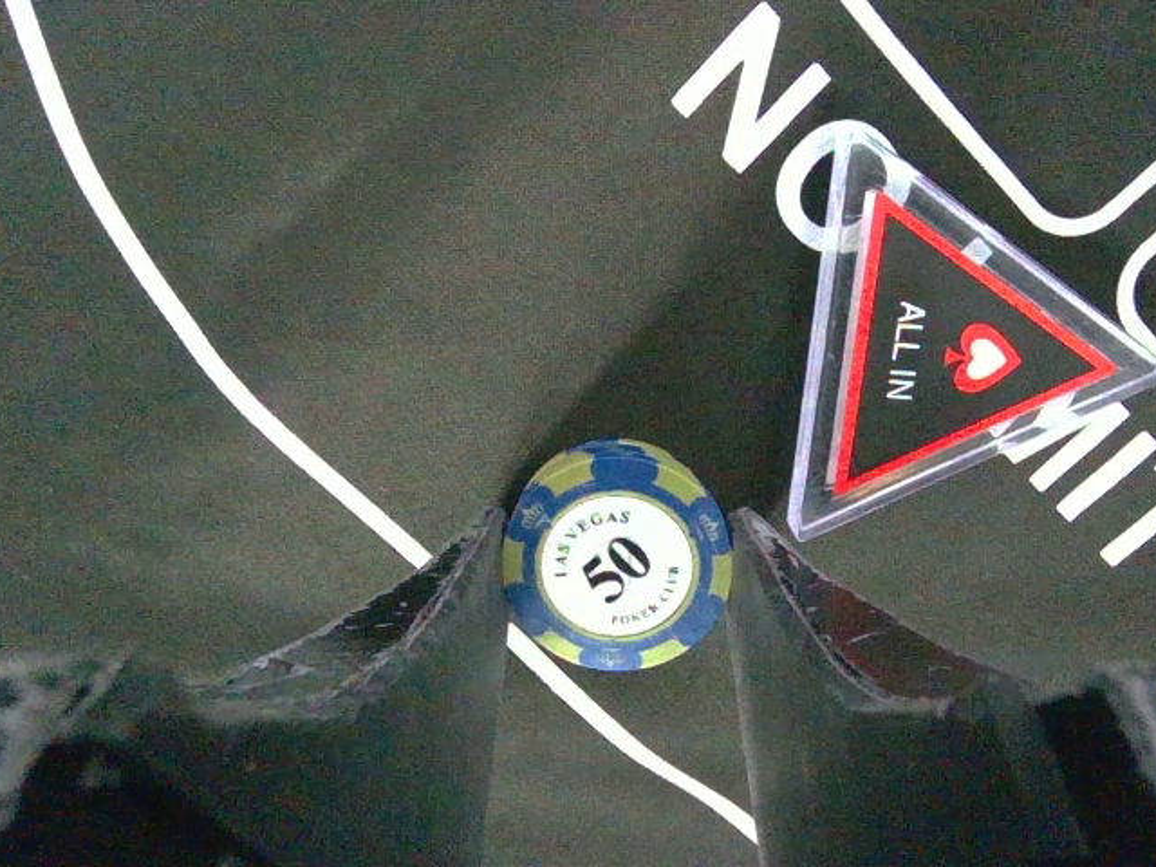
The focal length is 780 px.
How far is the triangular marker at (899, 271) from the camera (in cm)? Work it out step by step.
Actual span ≈ 6.0 cm
Opposite edges: (844, 146), (983, 458)
Span in pixels = √((983 − 844)² + (458 − 146)²) = 342 px
Depth = focal length × actual span / span in pixels = 780 × 6.0 / 342 = 13.7 cm
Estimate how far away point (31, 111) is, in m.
0.134
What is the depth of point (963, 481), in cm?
14.9
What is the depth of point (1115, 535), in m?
0.151
